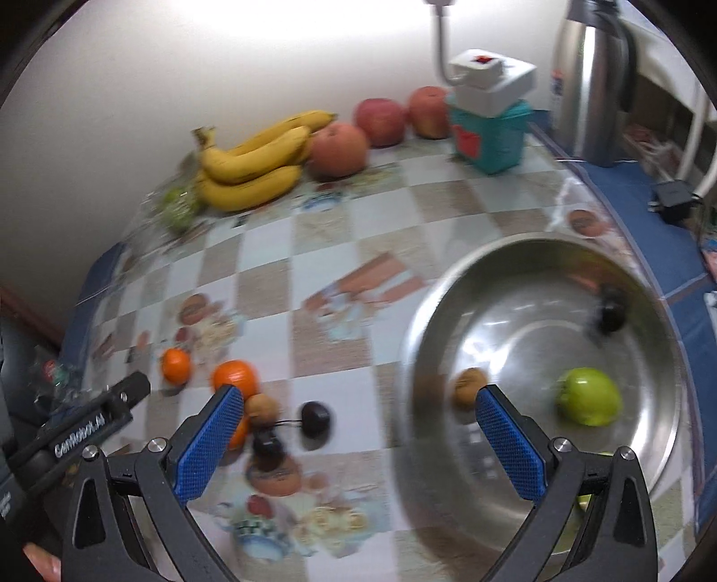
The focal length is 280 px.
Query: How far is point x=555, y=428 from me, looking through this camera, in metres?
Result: ~0.141 m
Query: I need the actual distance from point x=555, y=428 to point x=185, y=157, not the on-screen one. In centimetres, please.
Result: ~62.5 cm
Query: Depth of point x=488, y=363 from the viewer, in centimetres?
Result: ~17.6 cm
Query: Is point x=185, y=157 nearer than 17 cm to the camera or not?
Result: no
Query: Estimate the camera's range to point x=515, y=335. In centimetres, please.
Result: ~18.0 cm
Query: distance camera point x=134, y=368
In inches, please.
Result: ~10.4 in
